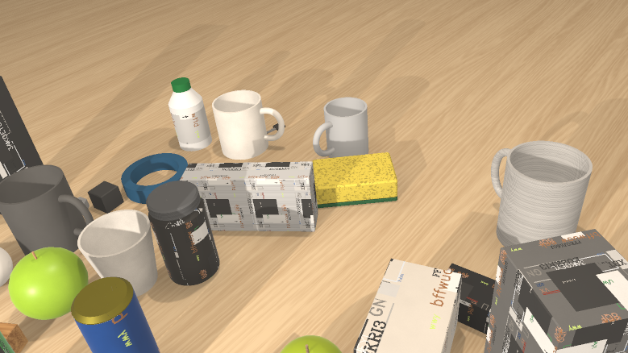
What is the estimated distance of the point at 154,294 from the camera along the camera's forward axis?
0.619 meters

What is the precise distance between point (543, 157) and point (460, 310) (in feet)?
0.722

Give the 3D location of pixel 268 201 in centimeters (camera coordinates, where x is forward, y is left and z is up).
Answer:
(66.5, 5.9, -3.3)

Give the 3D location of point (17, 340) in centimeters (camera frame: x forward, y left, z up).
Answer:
(55.8, 32.6, -18.0)

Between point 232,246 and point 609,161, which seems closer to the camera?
point 232,246

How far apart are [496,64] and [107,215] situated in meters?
0.796

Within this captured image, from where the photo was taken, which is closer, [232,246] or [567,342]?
[567,342]

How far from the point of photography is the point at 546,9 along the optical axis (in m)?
1.276

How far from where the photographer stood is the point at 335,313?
573 mm

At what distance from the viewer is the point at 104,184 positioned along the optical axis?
767 mm

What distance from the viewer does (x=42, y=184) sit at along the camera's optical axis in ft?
2.336

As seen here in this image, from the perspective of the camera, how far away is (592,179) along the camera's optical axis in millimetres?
725

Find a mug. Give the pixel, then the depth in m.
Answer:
[41,212], 0.643 m

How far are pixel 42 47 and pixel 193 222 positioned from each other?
1.129 metres

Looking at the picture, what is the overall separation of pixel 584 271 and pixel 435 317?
6.49 inches

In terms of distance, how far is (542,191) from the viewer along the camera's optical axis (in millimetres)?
558

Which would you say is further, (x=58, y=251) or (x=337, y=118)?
(x=337, y=118)

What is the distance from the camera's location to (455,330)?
54.1cm
